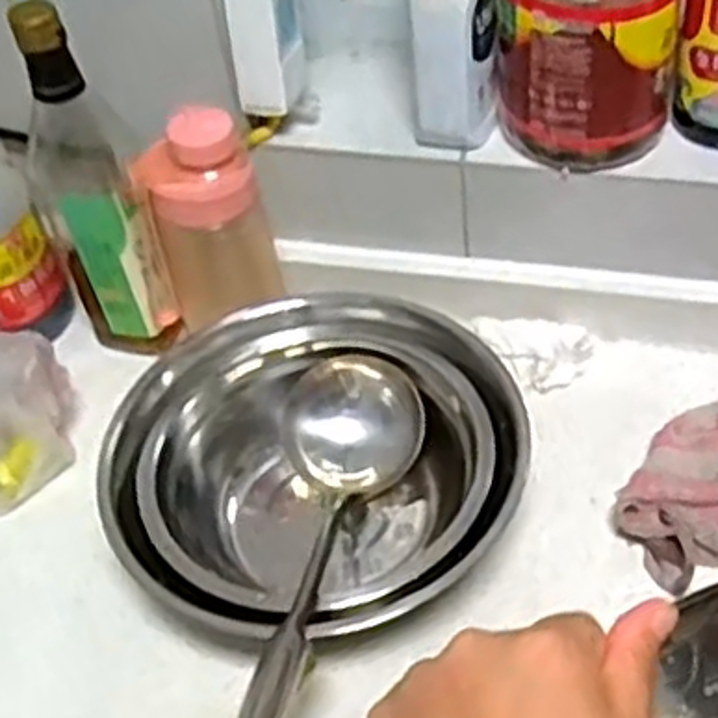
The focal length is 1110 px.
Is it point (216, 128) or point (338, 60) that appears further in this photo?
point (338, 60)

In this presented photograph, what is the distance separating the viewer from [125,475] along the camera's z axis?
634 millimetres

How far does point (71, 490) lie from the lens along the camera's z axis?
2.472ft

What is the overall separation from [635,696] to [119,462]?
1.203 ft

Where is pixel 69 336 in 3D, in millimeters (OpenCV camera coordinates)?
(-208, -15, 850)

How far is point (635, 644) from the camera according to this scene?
356mm

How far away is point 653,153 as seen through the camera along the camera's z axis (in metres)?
0.733

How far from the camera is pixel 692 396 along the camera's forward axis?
751 millimetres

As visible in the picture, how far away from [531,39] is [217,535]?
0.353m

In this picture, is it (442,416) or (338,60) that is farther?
(338,60)

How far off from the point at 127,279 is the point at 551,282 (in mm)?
291

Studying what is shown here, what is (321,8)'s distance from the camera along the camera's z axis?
0.795 meters

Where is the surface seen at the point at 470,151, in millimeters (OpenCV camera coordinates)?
(75, -137, 744)

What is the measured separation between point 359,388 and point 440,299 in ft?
0.437

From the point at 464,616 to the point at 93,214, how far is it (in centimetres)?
35.1

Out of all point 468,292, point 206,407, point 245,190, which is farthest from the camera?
point 468,292

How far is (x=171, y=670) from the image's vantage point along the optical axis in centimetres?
65.0

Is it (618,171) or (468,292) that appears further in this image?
(468,292)

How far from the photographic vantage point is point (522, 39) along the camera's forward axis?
67.3 cm

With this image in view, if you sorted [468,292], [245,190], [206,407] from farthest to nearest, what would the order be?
[468,292], [245,190], [206,407]

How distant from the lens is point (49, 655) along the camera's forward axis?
0.673 metres

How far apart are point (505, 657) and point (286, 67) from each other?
50.8 centimetres

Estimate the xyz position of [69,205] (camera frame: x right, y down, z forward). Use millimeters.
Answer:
(-182, -97, 750)
